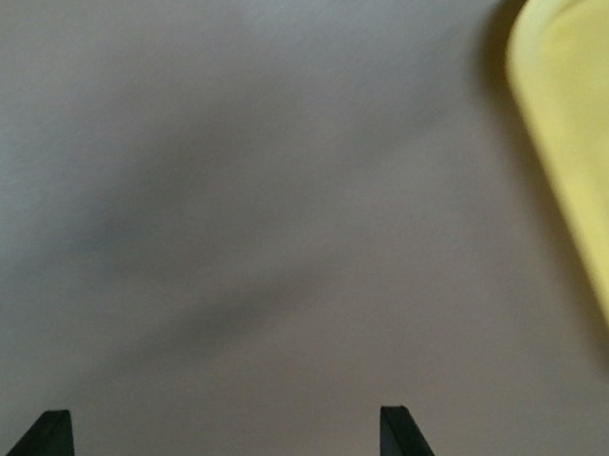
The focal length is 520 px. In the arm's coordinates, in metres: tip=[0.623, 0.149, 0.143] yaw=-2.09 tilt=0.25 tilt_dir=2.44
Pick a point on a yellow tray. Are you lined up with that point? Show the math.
Yellow tray: pixel (598, 57)
Where the gripper would land: (250, 242)
Error right in the picture ~ 0.175 m
Error up in the picture ~ 0.100 m
Picture right, in the arm's axes = (cos(yaw), sin(yaw)) = (cos(-2.09), sin(-2.09)) = (-0.496, -0.868)
Picture up, in the arm's axes = (-sin(yaw), cos(yaw)) = (0.868, -0.496)
Move = error right * picture right + error up * picture up = 0.175 * (-0.496, -0.868) + 0.100 * (0.868, -0.496) = (0.000, -0.201) m
New position = tip + move = (0.623, 0.149) + (0.000, -0.201) = (0.623, -0.052) m
Length of the move = sqrt(0.000**2 + (-0.201)**2) = 0.201 m
Lined up (within 0.02 m)? 0.201 >= 0.02, so no
